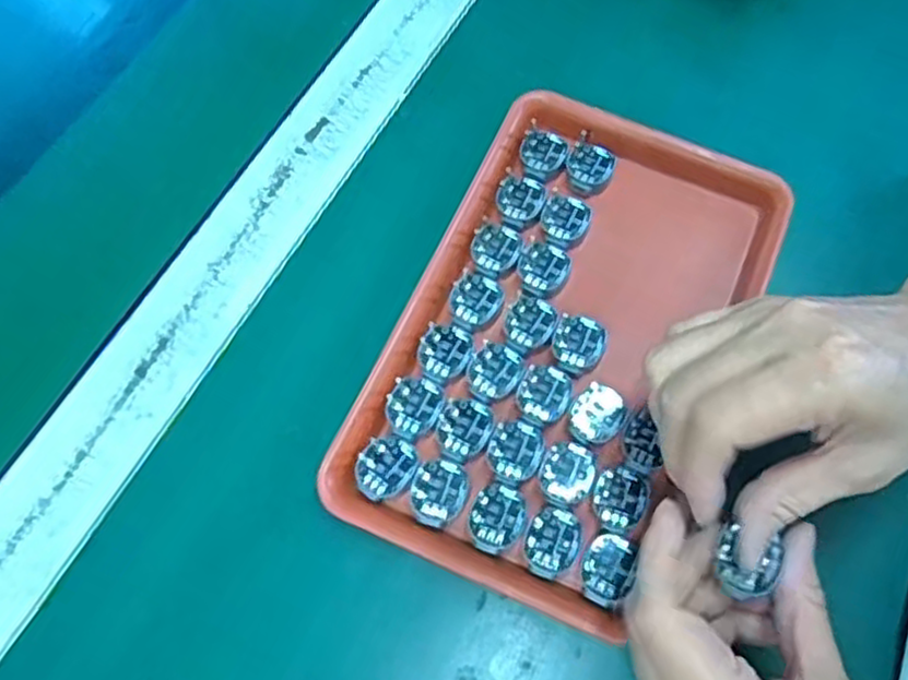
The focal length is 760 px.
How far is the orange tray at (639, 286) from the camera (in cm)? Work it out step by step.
Endpoints: (647, 125), (462, 579)
True span ~ 24.2 cm
Span in the image = sqrt((647 - 462)**2 + (579 - 125)**2) = 490 px
Depth = focal length * true span / span in the image = 760 * 24.2 / 490 = 37.5 cm
